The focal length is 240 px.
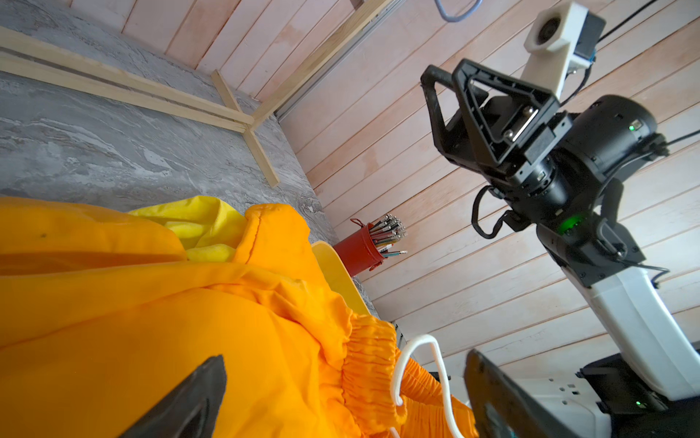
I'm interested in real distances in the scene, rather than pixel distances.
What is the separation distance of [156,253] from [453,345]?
2.538ft

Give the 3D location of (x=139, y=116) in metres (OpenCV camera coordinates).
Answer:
(-0.284, -0.139, 0.340)

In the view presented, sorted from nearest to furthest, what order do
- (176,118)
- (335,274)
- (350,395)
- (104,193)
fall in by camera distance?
(350,395), (104,193), (176,118), (335,274)

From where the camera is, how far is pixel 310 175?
78.9 cm

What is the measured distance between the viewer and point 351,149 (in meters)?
0.739

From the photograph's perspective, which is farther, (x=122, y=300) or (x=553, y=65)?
(x=553, y=65)

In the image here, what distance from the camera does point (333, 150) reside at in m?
0.757

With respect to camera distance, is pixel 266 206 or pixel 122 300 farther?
pixel 266 206

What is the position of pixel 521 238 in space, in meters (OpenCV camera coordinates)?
(0.456, 0.036, 0.627)

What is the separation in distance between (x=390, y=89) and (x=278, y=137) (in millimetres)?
337

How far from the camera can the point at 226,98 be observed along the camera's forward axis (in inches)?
20.81

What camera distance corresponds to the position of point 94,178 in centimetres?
26.2

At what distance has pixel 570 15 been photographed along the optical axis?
0.196 meters

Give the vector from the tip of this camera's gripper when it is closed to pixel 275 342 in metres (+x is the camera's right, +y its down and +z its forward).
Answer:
(-0.040, 0.014, 0.047)

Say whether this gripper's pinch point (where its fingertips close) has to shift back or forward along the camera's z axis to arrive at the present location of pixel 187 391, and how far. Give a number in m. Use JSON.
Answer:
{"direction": "back", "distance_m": 0.021}

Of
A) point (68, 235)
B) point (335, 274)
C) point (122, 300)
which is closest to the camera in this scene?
point (122, 300)

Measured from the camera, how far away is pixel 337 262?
0.498 meters

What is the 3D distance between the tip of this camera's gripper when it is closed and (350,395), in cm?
11.2

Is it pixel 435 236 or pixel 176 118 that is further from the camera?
pixel 435 236

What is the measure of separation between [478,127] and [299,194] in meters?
0.482

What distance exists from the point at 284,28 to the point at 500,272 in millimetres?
781

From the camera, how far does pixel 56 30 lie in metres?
0.303

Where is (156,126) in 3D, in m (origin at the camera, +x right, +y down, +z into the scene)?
(-0.273, -0.134, 0.357)

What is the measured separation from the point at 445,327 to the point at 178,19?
2.966 ft

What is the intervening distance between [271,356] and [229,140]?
1.482 ft

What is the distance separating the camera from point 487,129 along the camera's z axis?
19.8cm

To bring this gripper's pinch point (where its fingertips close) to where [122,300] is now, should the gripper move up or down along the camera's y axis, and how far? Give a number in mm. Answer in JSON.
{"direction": "up", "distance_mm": 18}
